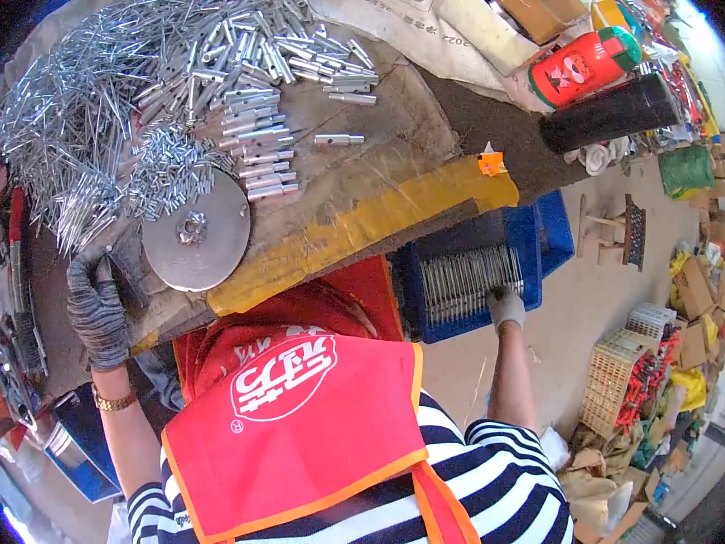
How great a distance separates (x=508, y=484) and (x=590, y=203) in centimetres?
131.9

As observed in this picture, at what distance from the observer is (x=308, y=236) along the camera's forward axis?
0.879 ft

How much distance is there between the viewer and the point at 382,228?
27.8 cm

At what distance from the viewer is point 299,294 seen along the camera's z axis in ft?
1.233

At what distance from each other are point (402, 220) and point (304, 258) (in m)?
0.105

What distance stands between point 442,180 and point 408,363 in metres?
0.195

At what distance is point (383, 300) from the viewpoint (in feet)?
1.365

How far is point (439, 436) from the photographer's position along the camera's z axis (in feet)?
0.690

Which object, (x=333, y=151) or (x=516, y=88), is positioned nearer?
(x=333, y=151)

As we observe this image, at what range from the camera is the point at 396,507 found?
0.139m

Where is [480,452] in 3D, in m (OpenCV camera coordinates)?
(0.105, 0.160, 0.195)

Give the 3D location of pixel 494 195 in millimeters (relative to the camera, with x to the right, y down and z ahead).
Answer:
(158, -94, 301)

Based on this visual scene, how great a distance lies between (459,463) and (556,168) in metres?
0.392

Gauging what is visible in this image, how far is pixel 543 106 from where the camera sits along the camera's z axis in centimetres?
29.9

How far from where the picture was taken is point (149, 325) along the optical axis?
9.28 inches

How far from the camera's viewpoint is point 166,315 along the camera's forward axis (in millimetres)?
241

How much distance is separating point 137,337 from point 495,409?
1.663 ft

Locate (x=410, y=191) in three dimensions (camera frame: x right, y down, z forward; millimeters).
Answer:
(49, -83, 280)

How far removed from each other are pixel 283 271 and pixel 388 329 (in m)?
0.193
